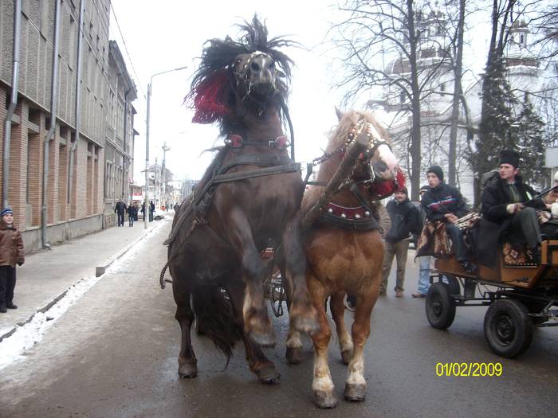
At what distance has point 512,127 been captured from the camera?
65.2ft

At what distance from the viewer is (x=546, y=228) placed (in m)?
4.68

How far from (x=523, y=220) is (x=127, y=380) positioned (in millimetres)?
4141

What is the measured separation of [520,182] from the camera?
5.18m

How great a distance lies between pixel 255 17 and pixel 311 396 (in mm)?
3211

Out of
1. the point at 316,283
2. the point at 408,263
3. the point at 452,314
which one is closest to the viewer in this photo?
the point at 316,283

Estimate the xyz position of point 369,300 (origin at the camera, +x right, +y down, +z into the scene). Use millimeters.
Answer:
(745, 755, 3830)

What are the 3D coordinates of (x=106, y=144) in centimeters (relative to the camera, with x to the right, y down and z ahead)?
(-1139, -426, 3070)

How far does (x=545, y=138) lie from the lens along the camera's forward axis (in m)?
20.9

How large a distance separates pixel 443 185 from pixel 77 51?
17.9m

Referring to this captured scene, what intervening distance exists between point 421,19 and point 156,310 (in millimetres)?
16246

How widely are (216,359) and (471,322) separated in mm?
3825

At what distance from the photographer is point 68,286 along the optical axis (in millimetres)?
9344

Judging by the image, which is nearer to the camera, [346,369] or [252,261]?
[252,261]

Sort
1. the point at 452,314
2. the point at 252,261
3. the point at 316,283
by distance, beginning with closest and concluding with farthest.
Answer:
1. the point at 252,261
2. the point at 316,283
3. the point at 452,314

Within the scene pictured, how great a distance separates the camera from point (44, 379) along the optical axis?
4395 mm

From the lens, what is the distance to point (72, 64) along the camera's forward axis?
62.4ft

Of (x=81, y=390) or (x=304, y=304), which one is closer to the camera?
(x=304, y=304)

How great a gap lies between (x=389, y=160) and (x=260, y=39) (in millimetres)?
1498

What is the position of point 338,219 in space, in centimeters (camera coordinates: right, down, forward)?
(49, 9, 382)

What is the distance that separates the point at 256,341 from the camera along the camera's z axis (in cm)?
311

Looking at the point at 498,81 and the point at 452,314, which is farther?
the point at 498,81

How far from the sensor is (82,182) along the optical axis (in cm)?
2231
